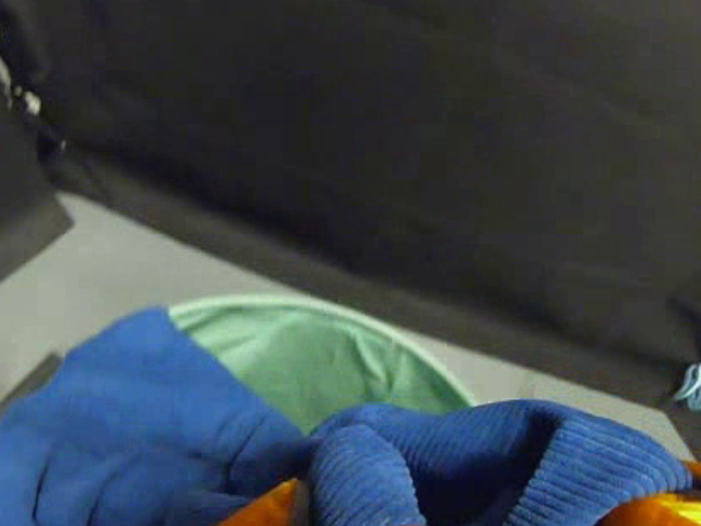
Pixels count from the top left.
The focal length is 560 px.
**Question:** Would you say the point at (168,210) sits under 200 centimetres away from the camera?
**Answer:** yes

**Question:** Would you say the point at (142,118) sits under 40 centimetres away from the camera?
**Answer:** no

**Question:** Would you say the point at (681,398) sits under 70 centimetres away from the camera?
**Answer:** no

